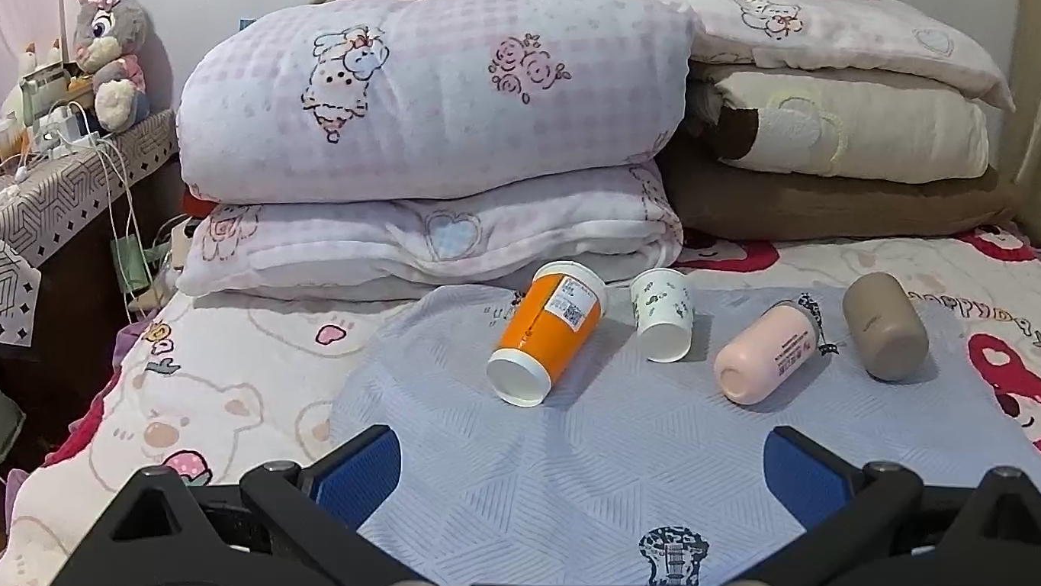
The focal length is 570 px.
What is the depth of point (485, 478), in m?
0.447
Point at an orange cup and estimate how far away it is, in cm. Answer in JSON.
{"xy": [546, 333], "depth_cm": 52.0}
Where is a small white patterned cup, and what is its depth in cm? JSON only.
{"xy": [663, 315], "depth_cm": 55.5}
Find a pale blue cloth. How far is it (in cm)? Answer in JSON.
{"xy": [585, 468], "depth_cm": 45.7}
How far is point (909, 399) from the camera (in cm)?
50.4
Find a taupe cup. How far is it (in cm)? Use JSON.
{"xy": [885, 327], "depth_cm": 50.9}
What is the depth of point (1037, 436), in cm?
46.4
